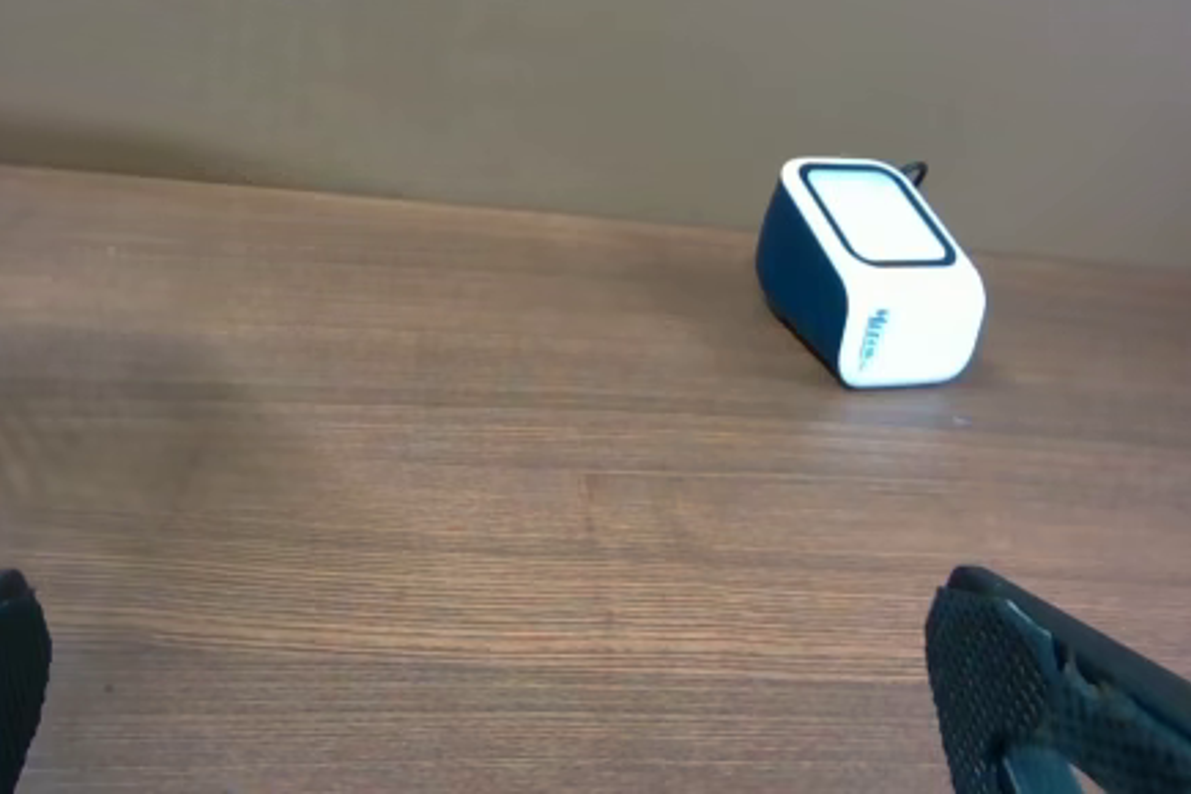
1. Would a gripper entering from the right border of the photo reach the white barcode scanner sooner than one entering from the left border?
yes
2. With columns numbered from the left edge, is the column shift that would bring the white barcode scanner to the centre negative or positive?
negative
